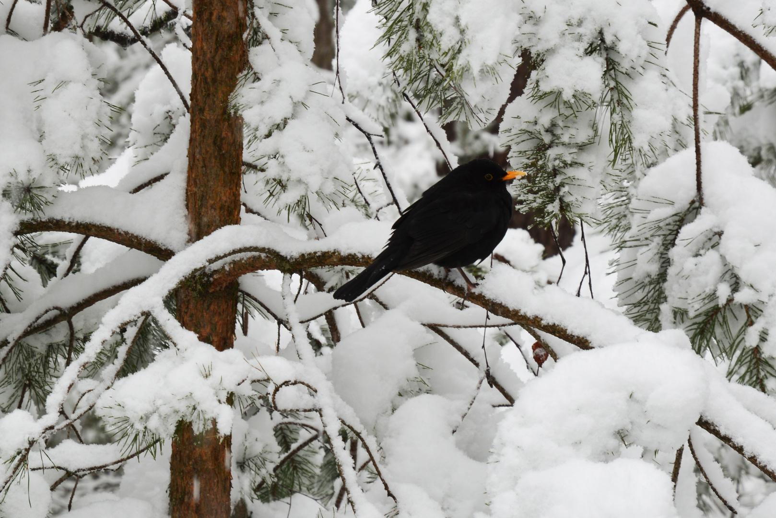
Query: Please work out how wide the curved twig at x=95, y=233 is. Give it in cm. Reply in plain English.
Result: Best guess: 1.3 cm.
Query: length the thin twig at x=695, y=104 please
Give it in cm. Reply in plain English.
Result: Approximately 18.6 cm.
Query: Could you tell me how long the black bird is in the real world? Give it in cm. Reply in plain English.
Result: It's about 25.3 cm long.
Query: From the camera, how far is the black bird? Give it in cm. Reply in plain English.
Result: About 103.8 cm from the camera.
